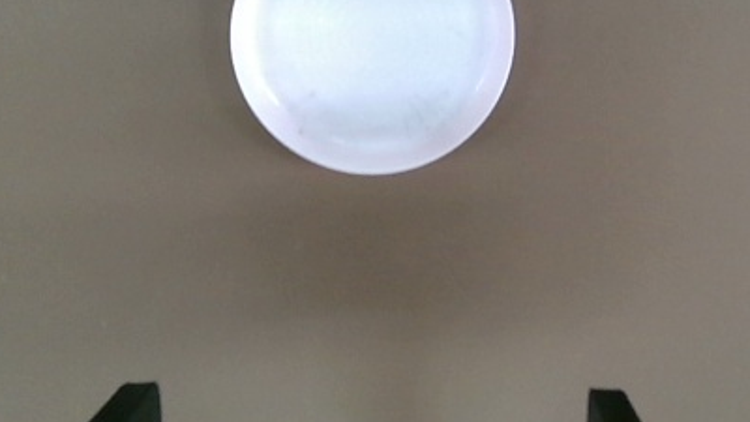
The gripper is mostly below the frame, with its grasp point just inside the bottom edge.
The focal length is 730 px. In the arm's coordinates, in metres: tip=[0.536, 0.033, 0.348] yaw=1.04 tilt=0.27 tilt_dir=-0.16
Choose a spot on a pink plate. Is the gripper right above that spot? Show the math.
Pink plate: at (374, 32)
Where the gripper would land: (353, 44)
Offset right in the image ~ 0.014 m
Offset up in the image ~ 0.008 m
Image right, in the arm's axes = (cos(yaw), sin(yaw)) = (cos(1.04), sin(1.04)) = (0.506, 0.862)
Image up, in the arm's axes = (-sin(yaw), cos(yaw)) = (-0.862, 0.506)
Move = offset right * image right + offset up * image up = 0.014 * (0.506, 0.862) + 0.008 * (-0.862, 0.506) = (0.000, 0.016) m
Target = tip + move = (0.536, 0.033) + (0.000, 0.016) = (0.536, 0.049) m
Distance to move = sqrt(0.000**2 + 0.016**2) = 0.016 m
Lined up (within 0.02 m)? 0.016 < 0.02, so yes
